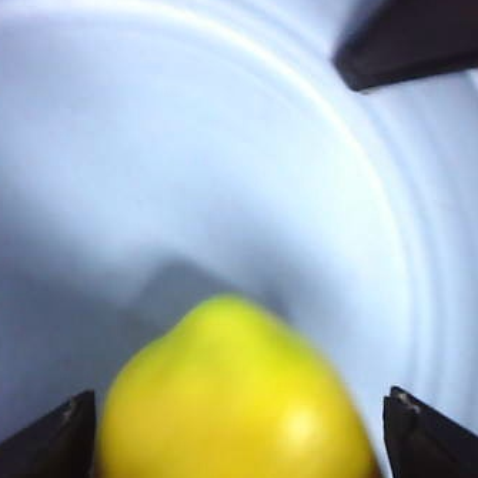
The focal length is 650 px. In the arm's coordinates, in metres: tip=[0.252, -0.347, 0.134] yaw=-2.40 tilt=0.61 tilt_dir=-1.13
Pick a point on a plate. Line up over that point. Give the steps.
Plate: pixel (32, 180)
Where the gripper would land: (241, 411)
Gap right in the image ≈ -0.049 m
Gap up in the image ≈ 0.062 m
Image right, in the arm's axes = (cos(yaw), sin(yaw)) = (cos(-2.40), sin(-2.40)) = (-0.737, -0.675)
Image up, in the arm's axes = (-sin(yaw), cos(yaw)) = (0.675, -0.737)
Move = gap right * image right + gap up * image up = -0.049 * (-0.737, -0.675) + 0.062 * (0.675, -0.737) = (0.078, -0.013) m
Target = tip + move = (0.252, -0.347) + (0.078, -0.013) = (0.330, -0.360) m
Length of the move = sqrt(0.078^2 + (-0.013)^2) = 0.079 m
Already lined up (within 0.02 m)? 0.079 >= 0.02, so no
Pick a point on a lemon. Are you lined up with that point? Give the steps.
Lemon: pixel (239, 474)
Where the gripper would land: (241, 411)
Gap right in the image ≈ -0.005 m
Gap up in the image ≈ -0.012 m
Image right, in the arm's axes = (cos(yaw), sin(yaw)) = (cos(-2.40), sin(-2.40)) = (-0.737, -0.675)
Image up, in the arm's axes = (-sin(yaw), cos(yaw)) = (0.675, -0.737)
Move = gap right * image right + gap up * image up = -0.005 * (-0.737, -0.675) + (-0.012) * (0.675, -0.737) = (-0.004, 0.012) m
Target = tip + move = (0.252, -0.347) + (-0.004, 0.012) = (0.248, -0.335) m
Length of the move = sqrt((-0.004)^2 + 0.012^2) = 0.013 m
Lined up (within 0.02 m)? 0.013 < 0.02, so yes
